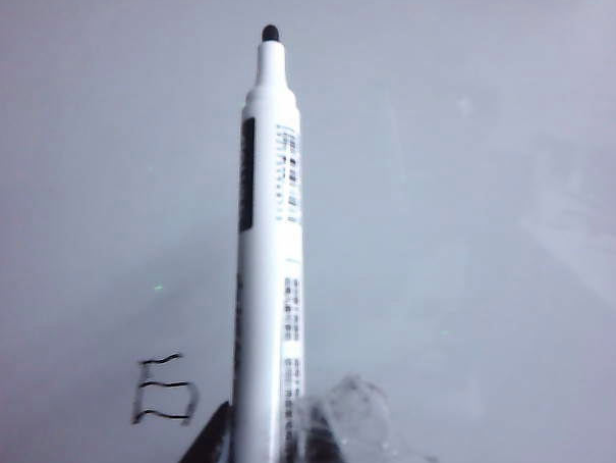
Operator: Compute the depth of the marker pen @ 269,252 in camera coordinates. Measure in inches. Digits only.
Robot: 3.9
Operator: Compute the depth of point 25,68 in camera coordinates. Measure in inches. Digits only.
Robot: 15.1
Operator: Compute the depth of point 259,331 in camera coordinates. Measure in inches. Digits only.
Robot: 3.7
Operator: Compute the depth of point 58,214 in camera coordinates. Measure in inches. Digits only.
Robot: 13.5
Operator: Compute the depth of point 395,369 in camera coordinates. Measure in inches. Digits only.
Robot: 11.4
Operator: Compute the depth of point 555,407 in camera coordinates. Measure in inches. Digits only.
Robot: 10.5
